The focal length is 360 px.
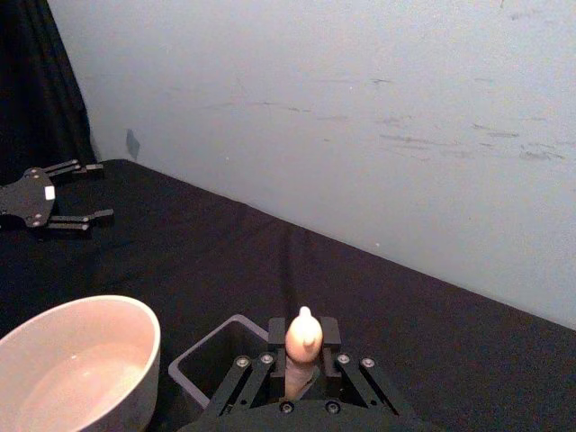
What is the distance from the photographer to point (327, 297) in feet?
1.324

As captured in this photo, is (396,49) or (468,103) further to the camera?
(396,49)

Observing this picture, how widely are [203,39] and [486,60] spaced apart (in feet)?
1.288

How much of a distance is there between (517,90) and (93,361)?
445 mm

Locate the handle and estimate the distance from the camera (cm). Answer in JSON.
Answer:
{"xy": [303, 346], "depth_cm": 14.4}

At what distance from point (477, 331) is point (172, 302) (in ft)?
1.070

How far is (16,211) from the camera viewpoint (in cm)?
34.3

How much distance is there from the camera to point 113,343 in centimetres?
32.0

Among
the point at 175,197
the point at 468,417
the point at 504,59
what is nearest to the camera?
the point at 468,417

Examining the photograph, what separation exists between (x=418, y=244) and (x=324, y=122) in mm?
191

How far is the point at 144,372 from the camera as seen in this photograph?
0.244 m

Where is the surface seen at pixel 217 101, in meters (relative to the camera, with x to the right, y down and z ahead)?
(-0.110, -0.184, 0.566)

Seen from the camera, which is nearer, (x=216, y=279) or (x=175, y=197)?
(x=216, y=279)

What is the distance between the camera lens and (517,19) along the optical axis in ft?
0.938

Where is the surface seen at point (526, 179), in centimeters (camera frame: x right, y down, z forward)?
(22.5, -3.4, 32.9)

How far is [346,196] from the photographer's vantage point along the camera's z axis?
1.555 feet

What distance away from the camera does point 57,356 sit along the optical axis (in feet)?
1.000

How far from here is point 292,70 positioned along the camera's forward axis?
448mm
